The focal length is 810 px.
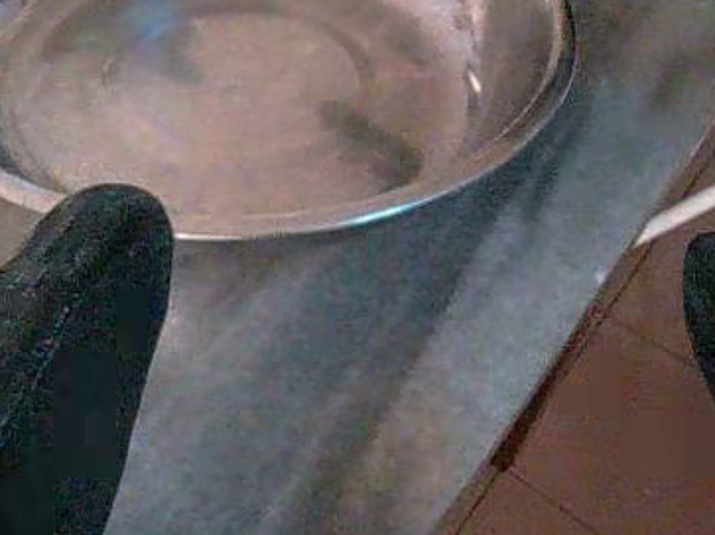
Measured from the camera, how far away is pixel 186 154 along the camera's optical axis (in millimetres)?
198

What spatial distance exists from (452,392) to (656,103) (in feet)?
0.393

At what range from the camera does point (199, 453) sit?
15.7 centimetres

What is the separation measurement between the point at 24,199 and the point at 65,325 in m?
0.091

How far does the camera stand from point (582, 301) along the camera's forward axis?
7.47 inches

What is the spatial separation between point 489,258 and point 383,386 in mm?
44

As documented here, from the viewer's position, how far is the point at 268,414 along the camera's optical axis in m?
0.162

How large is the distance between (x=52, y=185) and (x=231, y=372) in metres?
0.063

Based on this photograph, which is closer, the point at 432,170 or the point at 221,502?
the point at 221,502

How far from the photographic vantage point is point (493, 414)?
169mm

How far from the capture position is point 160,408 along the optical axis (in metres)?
0.162

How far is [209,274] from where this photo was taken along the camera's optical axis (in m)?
0.180

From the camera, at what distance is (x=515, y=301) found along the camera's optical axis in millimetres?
186

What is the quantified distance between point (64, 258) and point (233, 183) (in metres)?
0.117

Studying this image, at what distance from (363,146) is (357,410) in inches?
2.87

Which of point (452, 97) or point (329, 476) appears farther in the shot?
point (452, 97)

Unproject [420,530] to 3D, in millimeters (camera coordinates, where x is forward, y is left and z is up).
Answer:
(154, -12, -49)

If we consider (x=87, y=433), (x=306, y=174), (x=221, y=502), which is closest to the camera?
(x=87, y=433)

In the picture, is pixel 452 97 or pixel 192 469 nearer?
pixel 192 469

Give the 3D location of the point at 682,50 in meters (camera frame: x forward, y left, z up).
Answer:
(0.248, -0.104, 0.069)

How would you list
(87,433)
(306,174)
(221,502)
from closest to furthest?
(87,433), (221,502), (306,174)

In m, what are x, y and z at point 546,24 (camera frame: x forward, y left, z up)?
(0.201, -0.049, 0.063)

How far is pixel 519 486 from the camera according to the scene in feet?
3.047
